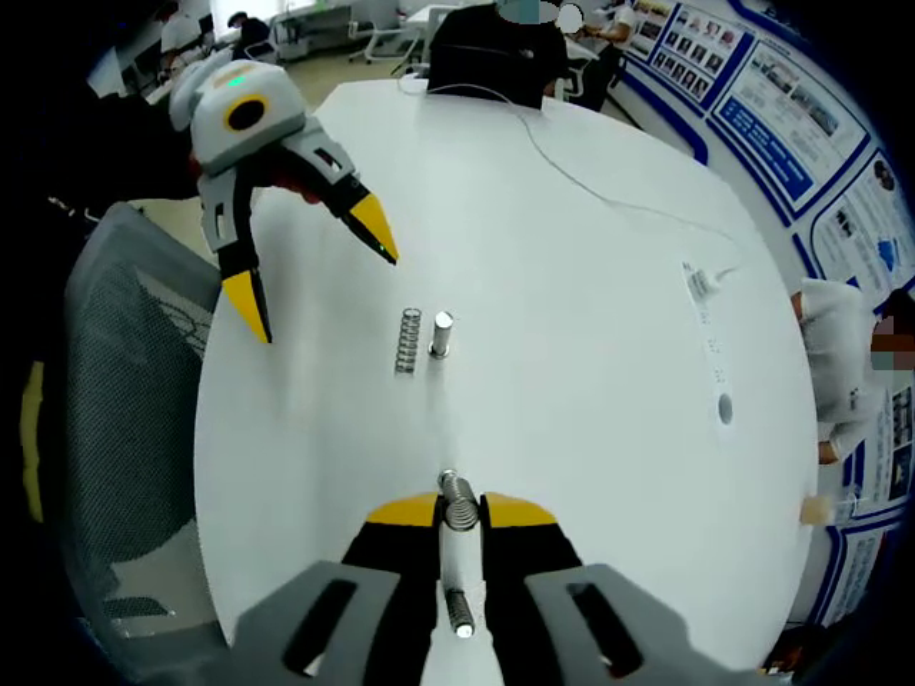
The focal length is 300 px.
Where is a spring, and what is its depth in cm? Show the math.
Pixel: (408, 342)
Opposite edges: (404, 372), (412, 309)
Span in pixels = sqrt((412 - 404)**2 + (372 - 309)**2) = 64 px
True span ~ 5.4 cm
Depth = focal length * true span / span in pixels = 300 * 5.4 / 64 = 25.3 cm
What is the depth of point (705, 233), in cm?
39.5
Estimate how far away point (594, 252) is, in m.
0.313
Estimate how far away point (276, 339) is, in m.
0.230
